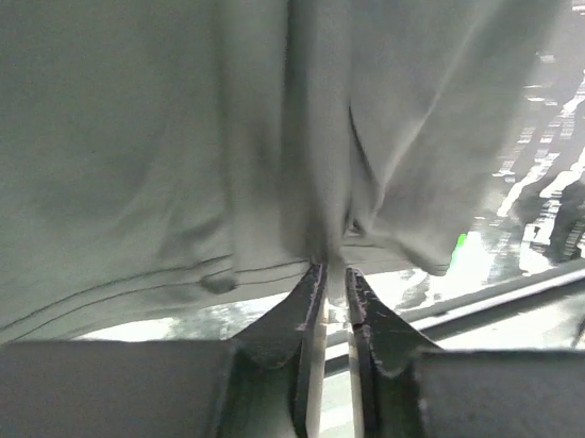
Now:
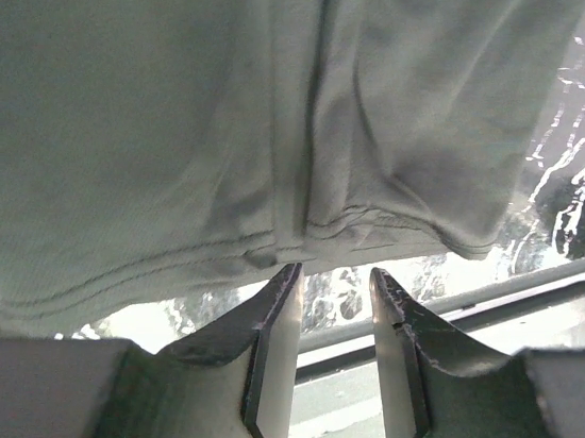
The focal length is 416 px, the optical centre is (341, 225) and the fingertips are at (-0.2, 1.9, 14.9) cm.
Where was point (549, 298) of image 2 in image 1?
[520, 304]
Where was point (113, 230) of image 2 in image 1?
[57, 260]
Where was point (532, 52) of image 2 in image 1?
[498, 72]
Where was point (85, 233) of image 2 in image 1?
[28, 264]
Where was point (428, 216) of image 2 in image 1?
[395, 235]
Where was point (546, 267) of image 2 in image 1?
[518, 276]
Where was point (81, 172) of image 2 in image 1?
[20, 203]
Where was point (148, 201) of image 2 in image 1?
[93, 231]
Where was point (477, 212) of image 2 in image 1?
[445, 229]
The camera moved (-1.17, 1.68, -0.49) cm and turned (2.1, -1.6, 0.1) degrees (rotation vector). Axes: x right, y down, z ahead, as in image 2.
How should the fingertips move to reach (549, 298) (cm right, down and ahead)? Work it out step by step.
In image 1: (520, 304)
Lens distortion: small
Corrected for the turn = (520, 304) rotated by (-2.1, 1.6, -0.1) degrees = (536, 321)
Shift in y = 321 - 298 = 23 px
Pixels from centre = 321 - 225 = 96 px
Depth = (focal length × move down - pixels from centre × move ahead) / shift = (416 × 1.68 - 96 × (-0.49)) / 23 = (698.88 - (-47.04)) / 23 = 745.92 / 23 = 32.4 cm
Right of the camera ≈ 16.3 cm
Down from the camera ≈ 5.8 cm
Offset = (right, down, depth) - fingertips = (16.3, 5.8, 32.4) - (-0.2, 1.9, 14.9) = (16.5, 3.9, 17.5) cm
Between the fingers? no
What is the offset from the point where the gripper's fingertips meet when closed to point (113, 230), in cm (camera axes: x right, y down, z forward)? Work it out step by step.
In image 1: (57, 260)
Lens distortion: small
Corrected for the turn = (57, 260) rotated by (-2.1, 1.6, -0.1) degrees = (73, 275)
Shift in y = 275 - 230 = 45 px
Pixels from centre = 275 - 225 = 50 px
Depth = (focal length × move down - pixels from centre × move ahead) / shift = (416 × 1.68 - 50 × (-0.49)) / 45 = (698.88 - (-24.5)) / 45 = 723.38 / 45 = 16.1 cm
Right of the camera = (x - centre x) × depth / focal length = (113 - 341) × 16.1 / 416 = -8.8 cm
Down from the camera = (y - centre y) × depth / focal length = (230 - 225) × 16.1 / 416 = 0.2 cm
Offset = (right, down, depth) - fingertips = (-8.8, 0.2, 16.1) - (-0.2, 1.9, 14.9) = (-8.6, -1.7, 1.2) cm
Between the fingers? no
